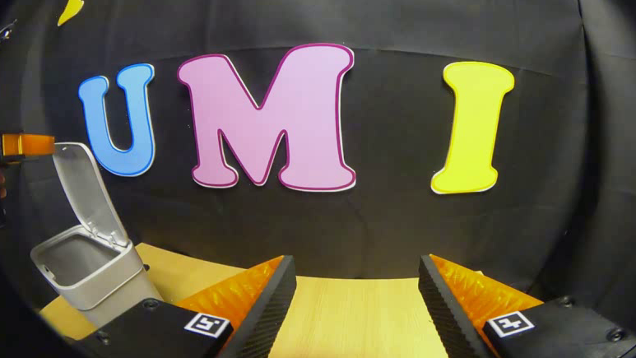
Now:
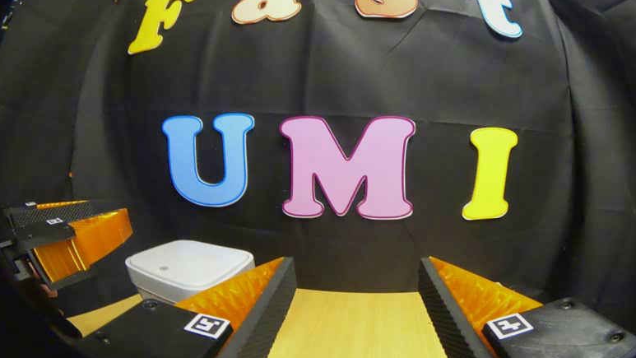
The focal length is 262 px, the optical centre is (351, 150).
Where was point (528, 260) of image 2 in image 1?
[520, 246]
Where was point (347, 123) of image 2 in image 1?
[257, 58]
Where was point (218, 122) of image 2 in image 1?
[121, 77]
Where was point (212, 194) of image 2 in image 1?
[126, 162]
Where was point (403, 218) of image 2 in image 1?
[344, 190]
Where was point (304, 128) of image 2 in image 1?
[204, 71]
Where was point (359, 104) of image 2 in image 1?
[274, 31]
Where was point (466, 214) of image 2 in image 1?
[437, 186]
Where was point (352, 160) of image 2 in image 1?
[265, 109]
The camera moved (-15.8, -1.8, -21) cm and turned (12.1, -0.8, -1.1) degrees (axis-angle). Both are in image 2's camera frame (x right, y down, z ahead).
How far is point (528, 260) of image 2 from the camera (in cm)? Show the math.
Match in image 1: (520, 246)
Lens distortion: too large to triangulate
Depth by eye ≈ 71.9 cm
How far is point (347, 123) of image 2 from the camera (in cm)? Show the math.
Match in image 1: (257, 58)
Lens distortion: too large to triangulate
Depth by eye ≈ 68.3 cm
